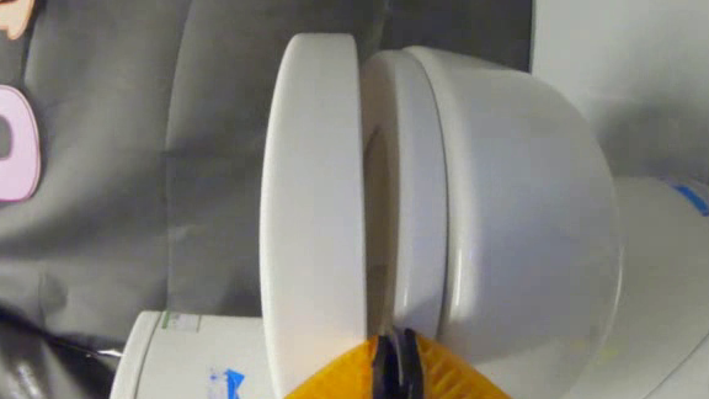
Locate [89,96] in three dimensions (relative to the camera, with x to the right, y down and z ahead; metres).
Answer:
(-0.503, -0.208, 0.612)

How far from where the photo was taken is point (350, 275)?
0.14 m

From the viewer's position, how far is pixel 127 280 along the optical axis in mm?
744

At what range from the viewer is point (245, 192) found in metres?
0.71

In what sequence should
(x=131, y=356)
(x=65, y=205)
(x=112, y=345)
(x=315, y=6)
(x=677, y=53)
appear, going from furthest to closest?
(x=112, y=345) → (x=65, y=205) → (x=315, y=6) → (x=131, y=356) → (x=677, y=53)

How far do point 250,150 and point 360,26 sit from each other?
0.31 metres

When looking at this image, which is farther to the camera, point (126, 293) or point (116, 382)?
point (126, 293)

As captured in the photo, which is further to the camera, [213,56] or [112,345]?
[112,345]

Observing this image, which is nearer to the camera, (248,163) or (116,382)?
(116,382)

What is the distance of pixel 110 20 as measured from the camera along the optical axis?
22.34 inches

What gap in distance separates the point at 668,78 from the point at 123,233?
0.96 m

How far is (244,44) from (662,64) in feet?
2.10

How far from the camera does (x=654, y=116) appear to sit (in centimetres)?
41.1

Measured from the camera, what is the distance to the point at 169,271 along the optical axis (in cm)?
74.9

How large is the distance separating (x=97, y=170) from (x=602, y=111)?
886mm

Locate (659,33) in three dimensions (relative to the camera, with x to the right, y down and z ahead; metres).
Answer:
(0.401, -0.254, 0.381)

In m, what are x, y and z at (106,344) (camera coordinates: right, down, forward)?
(-0.583, 0.383, 0.747)

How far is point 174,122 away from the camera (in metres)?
0.65

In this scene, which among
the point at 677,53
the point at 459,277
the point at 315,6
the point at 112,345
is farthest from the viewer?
the point at 112,345

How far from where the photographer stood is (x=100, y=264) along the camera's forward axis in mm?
728

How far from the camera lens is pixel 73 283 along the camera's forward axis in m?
0.73

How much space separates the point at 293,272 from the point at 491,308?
7.3 centimetres

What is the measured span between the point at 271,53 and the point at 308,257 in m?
0.59
